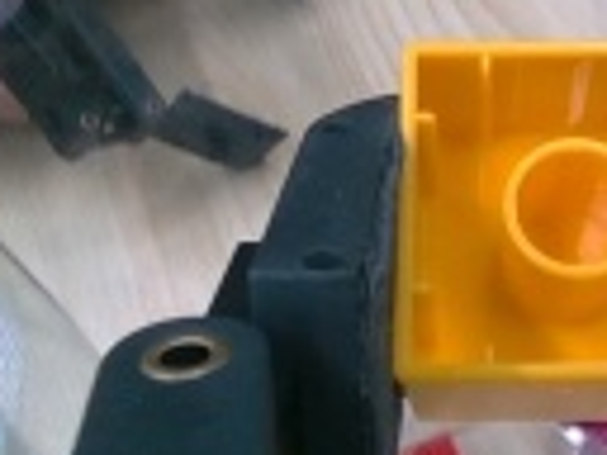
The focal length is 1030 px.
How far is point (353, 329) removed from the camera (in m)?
0.074

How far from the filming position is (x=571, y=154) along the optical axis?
93 millimetres

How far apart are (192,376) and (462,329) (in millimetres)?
33

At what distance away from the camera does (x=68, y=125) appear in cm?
33.5

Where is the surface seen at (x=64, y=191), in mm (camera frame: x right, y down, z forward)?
(-84, -14, 392)

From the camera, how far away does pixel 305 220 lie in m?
0.081

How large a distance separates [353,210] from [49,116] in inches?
10.63

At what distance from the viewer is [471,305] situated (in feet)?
0.317

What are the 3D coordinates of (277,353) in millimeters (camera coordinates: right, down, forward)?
(-1, 9, 76)

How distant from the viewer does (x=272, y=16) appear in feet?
1.351

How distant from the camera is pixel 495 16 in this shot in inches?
15.01

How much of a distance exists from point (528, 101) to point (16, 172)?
1.073 feet

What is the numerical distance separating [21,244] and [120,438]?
33.1 centimetres

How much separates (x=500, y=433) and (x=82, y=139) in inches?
6.16

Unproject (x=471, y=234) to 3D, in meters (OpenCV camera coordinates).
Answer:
(0.017, 0.001, 0.101)

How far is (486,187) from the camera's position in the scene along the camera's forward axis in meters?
0.104

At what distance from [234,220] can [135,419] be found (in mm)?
299

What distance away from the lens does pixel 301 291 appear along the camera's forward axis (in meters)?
0.074
